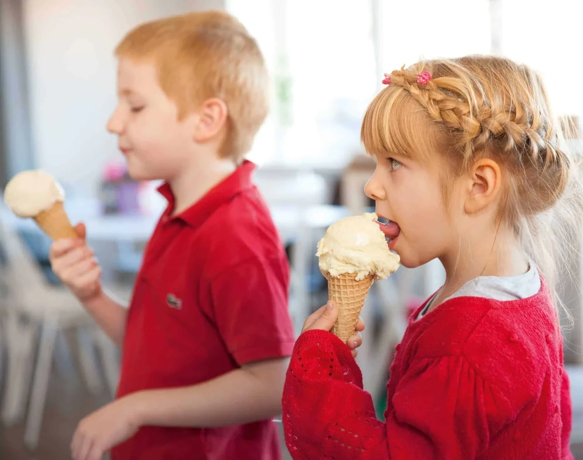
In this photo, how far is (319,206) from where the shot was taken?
11.1 ft

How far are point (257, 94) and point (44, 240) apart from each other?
2.73 m

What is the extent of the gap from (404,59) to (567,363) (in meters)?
2.31

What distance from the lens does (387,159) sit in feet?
2.60

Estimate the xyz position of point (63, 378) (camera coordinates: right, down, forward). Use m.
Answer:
(-1.24, 0.80, 3.24)

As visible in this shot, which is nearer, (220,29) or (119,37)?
(220,29)

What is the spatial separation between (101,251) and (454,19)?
2.95 metres

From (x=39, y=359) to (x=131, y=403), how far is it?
2.35m

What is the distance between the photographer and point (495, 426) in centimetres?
65

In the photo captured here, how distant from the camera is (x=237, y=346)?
36.8 inches

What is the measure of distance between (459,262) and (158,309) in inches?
20.9

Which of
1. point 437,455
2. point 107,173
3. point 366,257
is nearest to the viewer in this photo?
point 437,455

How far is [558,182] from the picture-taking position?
789mm

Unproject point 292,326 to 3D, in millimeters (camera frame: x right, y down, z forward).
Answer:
(2, 167, 1030)

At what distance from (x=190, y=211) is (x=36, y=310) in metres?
1.91

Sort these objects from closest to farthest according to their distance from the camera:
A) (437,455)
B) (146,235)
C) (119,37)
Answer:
(437,455), (146,235), (119,37)

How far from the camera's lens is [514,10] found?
3834 mm

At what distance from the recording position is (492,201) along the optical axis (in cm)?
76

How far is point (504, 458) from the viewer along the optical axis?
70 cm

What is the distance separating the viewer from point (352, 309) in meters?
0.80

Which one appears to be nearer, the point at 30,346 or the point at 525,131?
the point at 525,131

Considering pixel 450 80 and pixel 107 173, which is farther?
pixel 107 173

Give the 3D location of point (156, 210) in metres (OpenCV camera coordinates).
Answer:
(-0.69, -0.10, 3.06)
